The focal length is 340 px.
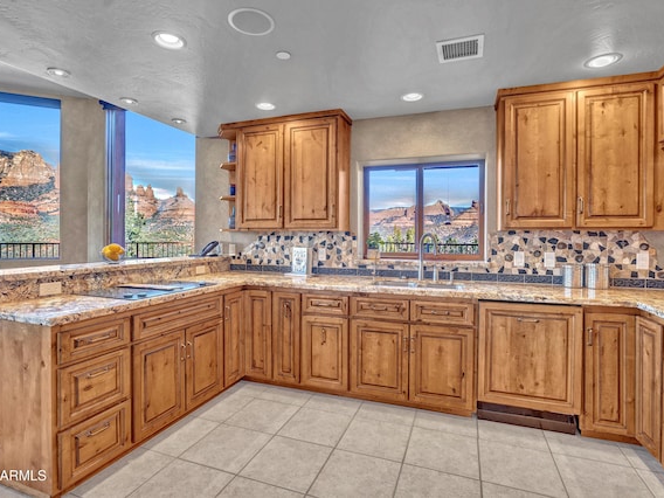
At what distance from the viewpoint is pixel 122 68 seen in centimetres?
237

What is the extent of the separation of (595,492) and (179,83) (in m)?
3.60

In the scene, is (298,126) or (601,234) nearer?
(601,234)

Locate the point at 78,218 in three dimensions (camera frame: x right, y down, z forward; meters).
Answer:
(-3.30, -0.40, 4.52)

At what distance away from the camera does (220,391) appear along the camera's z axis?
277 cm

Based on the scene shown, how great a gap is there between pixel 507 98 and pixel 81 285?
333 cm

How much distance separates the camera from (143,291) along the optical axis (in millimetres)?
2342

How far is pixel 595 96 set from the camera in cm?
241

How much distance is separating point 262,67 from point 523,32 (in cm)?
161

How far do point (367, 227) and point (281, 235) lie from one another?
36.6 inches

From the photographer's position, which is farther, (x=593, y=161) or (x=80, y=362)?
(x=593, y=161)

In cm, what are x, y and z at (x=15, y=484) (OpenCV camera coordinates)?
(-154, 115, 169)

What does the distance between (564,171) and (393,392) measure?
2.08m

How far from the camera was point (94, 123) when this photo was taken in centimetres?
457

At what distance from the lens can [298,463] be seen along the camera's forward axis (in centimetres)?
191

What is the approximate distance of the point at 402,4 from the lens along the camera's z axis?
65.8 inches

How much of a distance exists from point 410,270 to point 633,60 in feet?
6.91

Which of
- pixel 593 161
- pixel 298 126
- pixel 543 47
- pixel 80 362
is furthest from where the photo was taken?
pixel 298 126

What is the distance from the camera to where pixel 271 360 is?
9.70 ft

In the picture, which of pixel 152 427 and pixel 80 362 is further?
pixel 152 427

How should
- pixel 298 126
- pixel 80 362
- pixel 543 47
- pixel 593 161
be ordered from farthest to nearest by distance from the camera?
1. pixel 298 126
2. pixel 593 161
3. pixel 543 47
4. pixel 80 362

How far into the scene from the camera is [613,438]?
210cm

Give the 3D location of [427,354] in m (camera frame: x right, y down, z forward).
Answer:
(0.71, 0.78, 2.51)
